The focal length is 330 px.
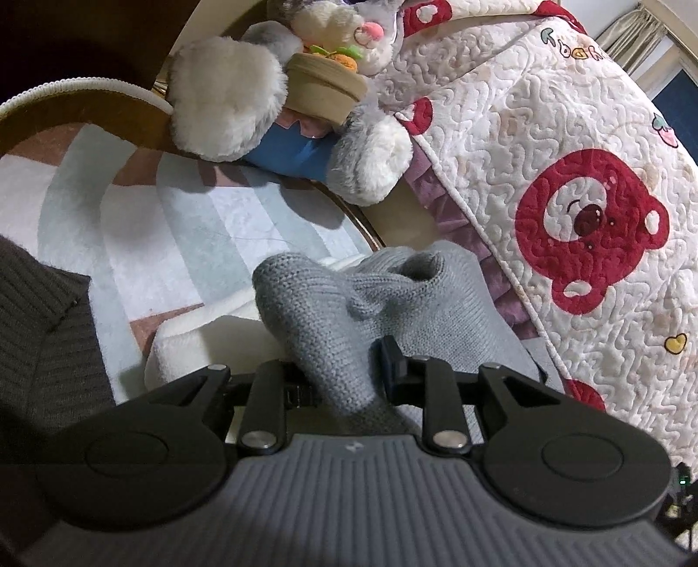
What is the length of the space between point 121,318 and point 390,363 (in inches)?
7.48

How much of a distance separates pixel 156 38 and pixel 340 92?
186 mm

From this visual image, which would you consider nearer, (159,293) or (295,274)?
(295,274)

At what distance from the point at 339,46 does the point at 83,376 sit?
35.4 centimetres

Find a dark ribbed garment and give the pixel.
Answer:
[39, 332]

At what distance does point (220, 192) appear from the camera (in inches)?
13.21

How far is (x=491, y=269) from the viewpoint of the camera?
0.441 m

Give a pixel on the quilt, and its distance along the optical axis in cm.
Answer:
[545, 183], 39.4 cm

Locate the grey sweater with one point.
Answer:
[393,314]

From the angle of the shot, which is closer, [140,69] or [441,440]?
[441,440]

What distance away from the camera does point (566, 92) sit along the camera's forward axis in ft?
1.176

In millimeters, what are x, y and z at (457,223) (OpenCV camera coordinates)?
(153, -75, 454)

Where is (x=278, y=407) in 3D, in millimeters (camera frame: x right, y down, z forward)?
(-19, 33, 75)

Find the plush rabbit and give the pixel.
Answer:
[279, 83]

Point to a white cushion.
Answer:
(205,345)

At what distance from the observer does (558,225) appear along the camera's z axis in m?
0.394

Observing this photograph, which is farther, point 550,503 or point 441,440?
point 441,440

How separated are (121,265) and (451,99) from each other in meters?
0.442

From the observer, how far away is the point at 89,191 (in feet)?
0.644

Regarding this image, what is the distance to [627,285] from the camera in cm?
33.6

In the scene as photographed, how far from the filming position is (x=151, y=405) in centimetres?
6.6

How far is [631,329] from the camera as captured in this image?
0.338 m

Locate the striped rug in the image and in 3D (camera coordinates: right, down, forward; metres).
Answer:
[131,227], at (-0.186, -0.040, 0.228)
